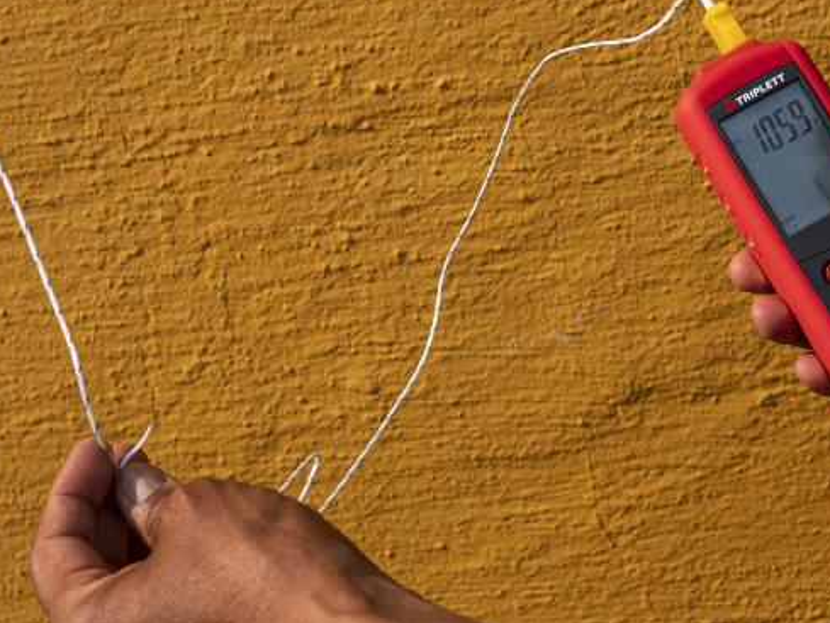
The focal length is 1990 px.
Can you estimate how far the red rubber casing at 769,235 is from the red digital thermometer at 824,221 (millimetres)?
About 21 millimetres.
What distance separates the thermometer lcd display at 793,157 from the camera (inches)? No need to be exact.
30 inches, roughly.
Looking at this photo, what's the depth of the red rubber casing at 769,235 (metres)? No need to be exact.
Roughly 0.77 metres.
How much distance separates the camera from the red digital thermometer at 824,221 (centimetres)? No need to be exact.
Maybe 76 centimetres.
